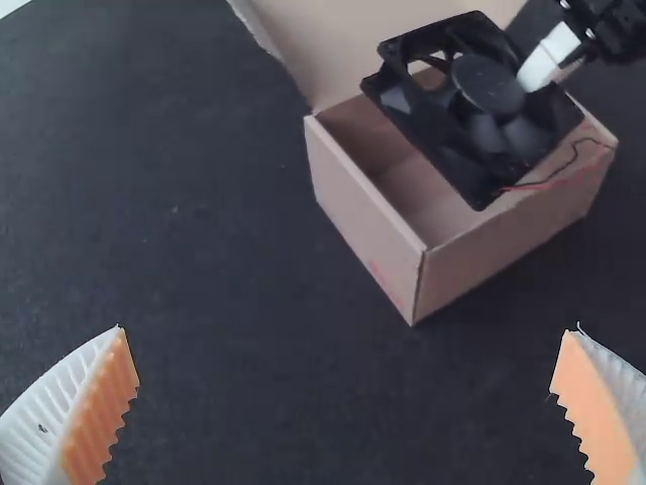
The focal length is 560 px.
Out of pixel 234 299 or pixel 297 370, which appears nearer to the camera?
pixel 297 370

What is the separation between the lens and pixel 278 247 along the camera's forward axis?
1.315 feet

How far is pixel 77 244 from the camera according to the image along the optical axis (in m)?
0.409

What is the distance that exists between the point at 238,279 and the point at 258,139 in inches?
5.33

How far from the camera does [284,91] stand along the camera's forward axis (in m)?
0.493

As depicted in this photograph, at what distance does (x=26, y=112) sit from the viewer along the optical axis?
0.511 metres

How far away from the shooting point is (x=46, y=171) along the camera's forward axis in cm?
45.7

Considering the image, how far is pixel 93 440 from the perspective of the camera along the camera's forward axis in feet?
0.319

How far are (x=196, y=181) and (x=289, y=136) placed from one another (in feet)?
0.285

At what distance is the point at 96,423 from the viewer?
100mm

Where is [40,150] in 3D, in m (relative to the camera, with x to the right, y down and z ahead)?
(-0.311, -0.104, 0.473)

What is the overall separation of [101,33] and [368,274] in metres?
0.476

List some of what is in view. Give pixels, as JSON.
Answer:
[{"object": "thin red wire", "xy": [545, 184]}, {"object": "box", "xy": [443, 237]}]

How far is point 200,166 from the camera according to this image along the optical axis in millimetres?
447

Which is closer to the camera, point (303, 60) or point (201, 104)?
point (303, 60)

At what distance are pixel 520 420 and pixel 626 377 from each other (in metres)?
0.243

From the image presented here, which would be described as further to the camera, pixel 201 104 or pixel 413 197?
pixel 201 104

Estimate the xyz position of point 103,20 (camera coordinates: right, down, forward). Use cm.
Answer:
(-32.0, -30.3, 60.1)
